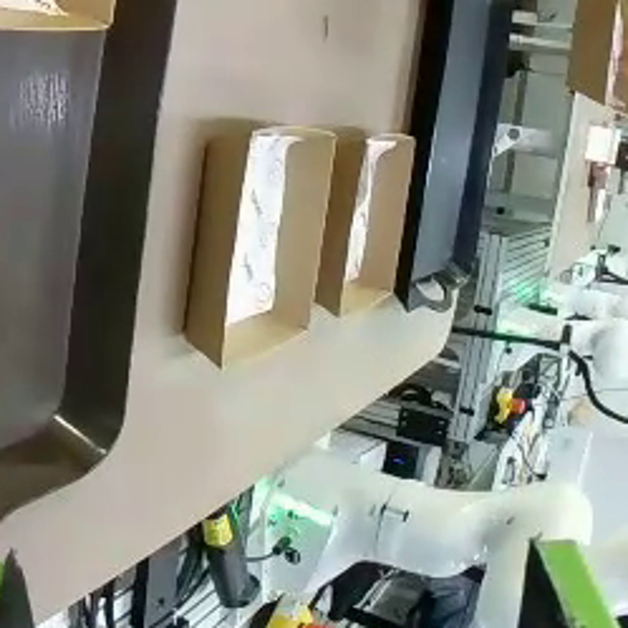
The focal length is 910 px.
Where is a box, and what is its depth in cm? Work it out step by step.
Pixel: (230, 339)
Opposite edges: (243, 360), (273, 127)
Apparent size = sqrt((273 - 243)^2 + (360 - 127)^2) = 235 px
Actual size ≈ 15.1 cm
Distance = focal length * actual size / apparent size = 910 * 15.1 / 235 = 58.5 cm
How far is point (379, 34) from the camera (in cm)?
75.1
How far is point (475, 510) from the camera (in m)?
1.093
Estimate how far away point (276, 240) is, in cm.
64.3
